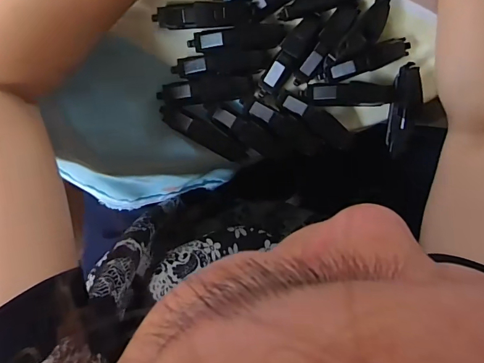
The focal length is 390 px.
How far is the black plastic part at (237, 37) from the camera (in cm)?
31.6
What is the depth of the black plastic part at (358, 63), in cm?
32.5
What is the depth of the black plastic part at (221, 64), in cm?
32.0
